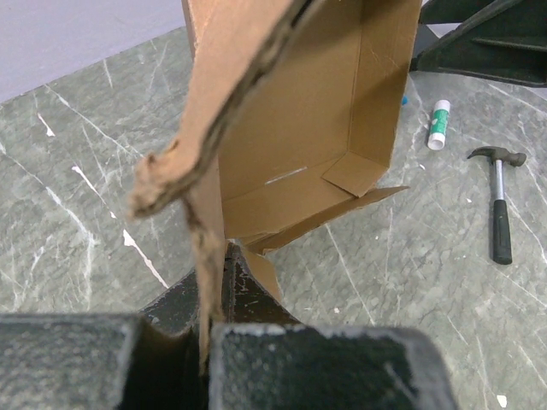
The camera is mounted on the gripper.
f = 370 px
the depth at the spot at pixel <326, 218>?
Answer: 423 mm
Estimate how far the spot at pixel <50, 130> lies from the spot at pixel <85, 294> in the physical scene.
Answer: 234 mm
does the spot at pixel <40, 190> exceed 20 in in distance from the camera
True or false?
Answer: false
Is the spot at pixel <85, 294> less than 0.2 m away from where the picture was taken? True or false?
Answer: false
